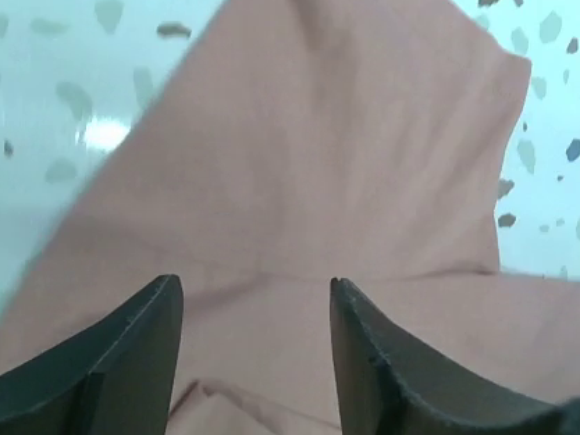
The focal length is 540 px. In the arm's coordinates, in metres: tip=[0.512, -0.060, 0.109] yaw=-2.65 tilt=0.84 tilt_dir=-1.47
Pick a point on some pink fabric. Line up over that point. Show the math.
Pink fabric: at (323, 141)
Going straight down, the gripper lands at: (175, 236)
Gap right in the image: about 0.071 m
Gap up in the image: about 0.043 m
Image right, in the arm's axes = (cos(yaw), sin(yaw)) = (cos(-2.65), sin(-2.65)) = (-0.882, -0.472)
Image up, in the arm's axes = (-sin(yaw), cos(yaw)) = (0.472, -0.882)
Move = gap right * image right + gap up * image up = 0.071 * (-0.882, -0.472) + 0.043 * (0.472, -0.882) = (-0.042, -0.071) m
Goal = tip + move = (0.512, -0.060) + (-0.042, -0.071) = (0.470, -0.131) m
Length of the move = sqrt((-0.042)^2 + (-0.071)^2) = 0.082 m
Lined up already (within 0.02 m)? 0.082 >= 0.02, so no
